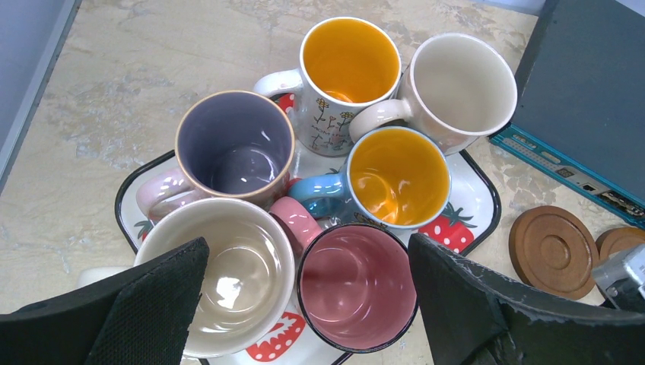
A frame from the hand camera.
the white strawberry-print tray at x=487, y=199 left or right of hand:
right
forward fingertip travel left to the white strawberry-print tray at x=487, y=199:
6.4 inches
